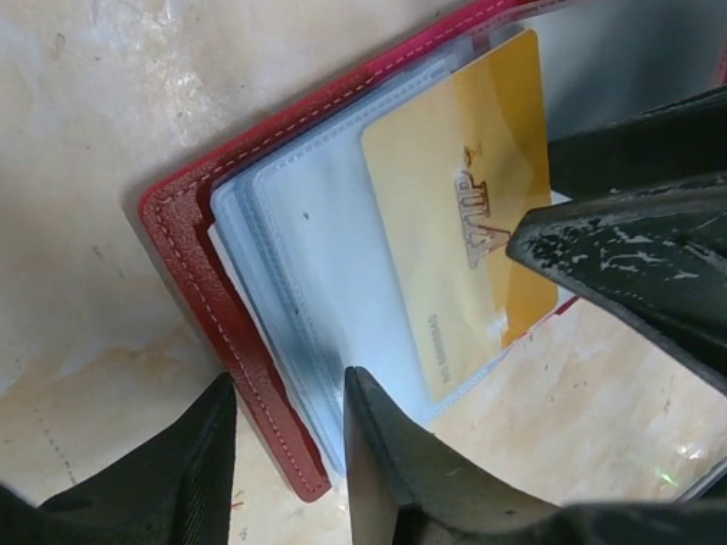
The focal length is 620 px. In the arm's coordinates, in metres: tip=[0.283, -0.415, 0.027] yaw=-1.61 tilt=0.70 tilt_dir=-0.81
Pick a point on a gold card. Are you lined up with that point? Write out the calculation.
Gold card: at (454, 150)
Going straight down, the gripper lands at: (293, 382)
Error right in the image ≈ 0.039 m
Error up in the image ≈ 0.053 m
Image right, in the arm's axes = (cos(yaw), sin(yaw)) = (cos(-1.61), sin(-1.61)) = (-0.039, -0.999)
Image up, in the arm's axes = (-sin(yaw), cos(yaw)) = (0.999, -0.039)
Move = error right × image right + error up × image up = 0.039 × (-0.039, -0.999) + 0.053 × (0.999, -0.039) = (0.051, -0.041) m
Target = tip + move = (0.283, -0.415) + (0.051, -0.041) = (0.334, -0.456) m
Length of the move = √(0.051² + (-0.041)²) = 0.065 m
Lined up (within 0.02 m)? 0.065 ≥ 0.02, so no
